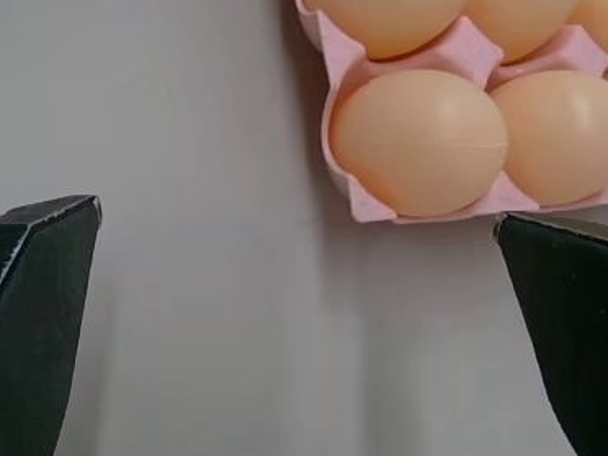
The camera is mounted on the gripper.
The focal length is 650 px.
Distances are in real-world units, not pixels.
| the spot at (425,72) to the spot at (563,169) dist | 5 centimetres |
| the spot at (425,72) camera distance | 17 centimetres |
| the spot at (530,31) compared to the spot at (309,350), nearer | the spot at (309,350) |
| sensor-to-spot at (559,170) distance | 18 centimetres |
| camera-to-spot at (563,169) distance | 18 centimetres |
